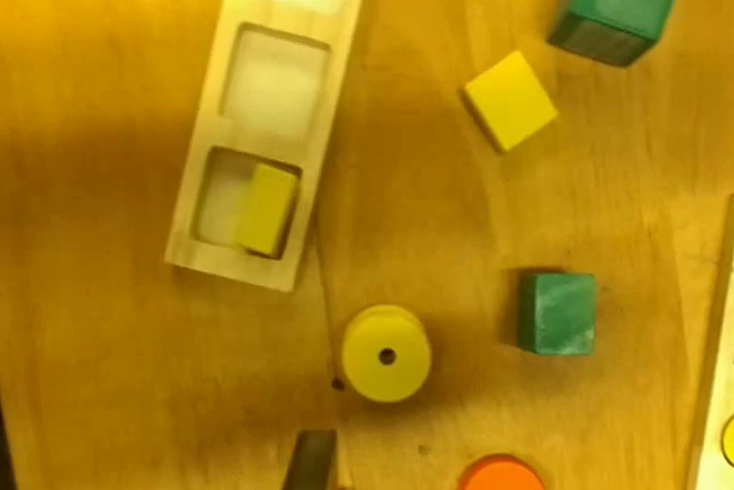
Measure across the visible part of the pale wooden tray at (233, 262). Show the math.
Actual span ~ 5.4 cm
Edges: (202, 90), (333, 121)
Span in the image = sqrt((333 - 202)**2 + (121 - 90)**2) = 135 px
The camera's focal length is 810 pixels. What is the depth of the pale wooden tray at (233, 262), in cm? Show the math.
Depth = focal length * actual span / span in the image = 810 * 5.4 / 135 = 32.4 cm
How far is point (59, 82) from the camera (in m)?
0.336
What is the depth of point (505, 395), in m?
0.355
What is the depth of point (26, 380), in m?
0.345
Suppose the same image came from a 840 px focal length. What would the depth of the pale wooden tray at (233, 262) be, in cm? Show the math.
Depth = focal length * actual span / span in the image = 840 * 5.4 / 135 = 33.6 cm
